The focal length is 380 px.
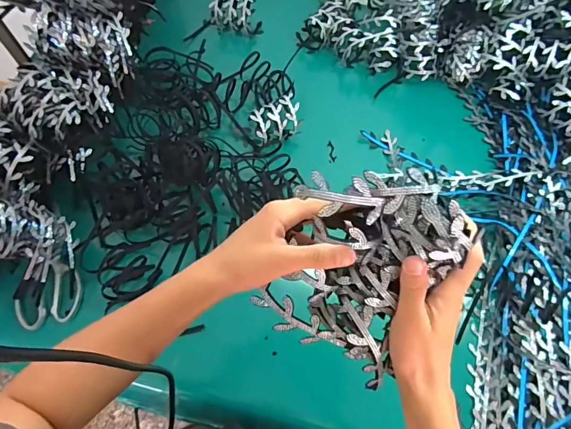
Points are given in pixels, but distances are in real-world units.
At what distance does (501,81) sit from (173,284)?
2.340 feet

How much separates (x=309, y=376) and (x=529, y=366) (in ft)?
1.244

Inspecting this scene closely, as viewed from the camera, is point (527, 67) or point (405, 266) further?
point (527, 67)

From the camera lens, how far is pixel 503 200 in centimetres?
66.3

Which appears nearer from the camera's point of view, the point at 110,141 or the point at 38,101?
the point at 38,101

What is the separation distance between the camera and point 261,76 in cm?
75.8

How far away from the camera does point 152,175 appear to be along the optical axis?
68.5 centimetres

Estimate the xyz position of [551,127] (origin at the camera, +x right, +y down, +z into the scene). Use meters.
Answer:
(0.495, -0.162, 0.712)

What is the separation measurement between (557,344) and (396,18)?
64.6cm

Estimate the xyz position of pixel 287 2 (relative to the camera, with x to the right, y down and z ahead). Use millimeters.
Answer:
(6, -491, 888)

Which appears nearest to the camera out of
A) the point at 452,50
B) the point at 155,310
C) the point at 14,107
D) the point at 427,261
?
the point at 427,261

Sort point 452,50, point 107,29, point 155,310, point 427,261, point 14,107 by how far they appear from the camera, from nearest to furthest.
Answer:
point 427,261
point 155,310
point 14,107
point 107,29
point 452,50

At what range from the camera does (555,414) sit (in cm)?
51.6

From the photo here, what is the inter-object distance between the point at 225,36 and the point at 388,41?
1.183 ft

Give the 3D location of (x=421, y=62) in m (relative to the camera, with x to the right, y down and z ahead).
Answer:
(0.263, -0.295, 0.743)

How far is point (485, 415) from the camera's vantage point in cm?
53.8

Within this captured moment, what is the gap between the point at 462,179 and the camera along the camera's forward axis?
0.696 m

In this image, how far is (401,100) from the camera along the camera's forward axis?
96.3cm

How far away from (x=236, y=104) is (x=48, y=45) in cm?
32.9

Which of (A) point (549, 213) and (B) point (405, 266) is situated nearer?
(B) point (405, 266)

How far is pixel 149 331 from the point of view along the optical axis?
0.306 metres

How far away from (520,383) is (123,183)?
674mm

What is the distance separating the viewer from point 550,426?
1.680 feet
